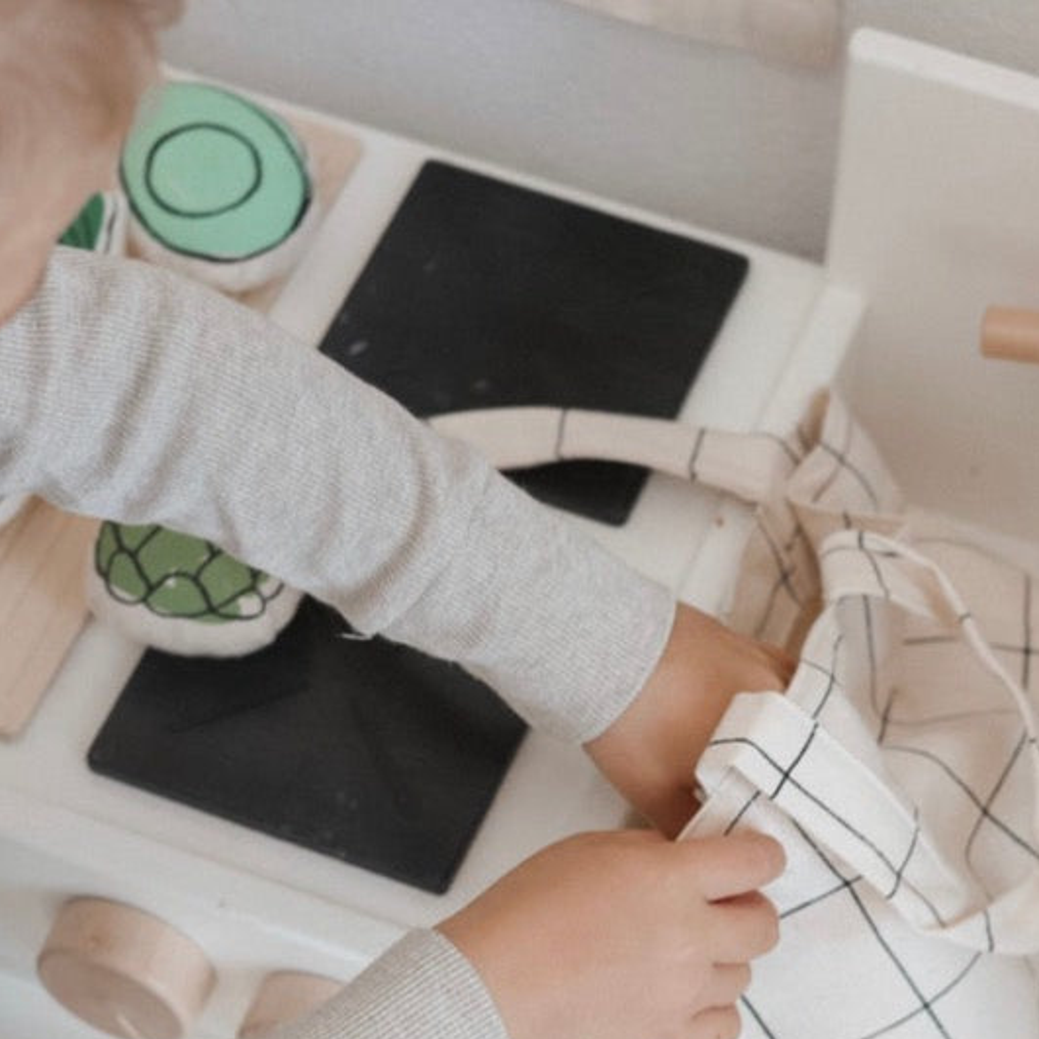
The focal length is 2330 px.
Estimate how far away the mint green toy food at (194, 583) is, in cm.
78.1
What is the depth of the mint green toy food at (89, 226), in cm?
84.9
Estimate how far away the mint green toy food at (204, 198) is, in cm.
87.8
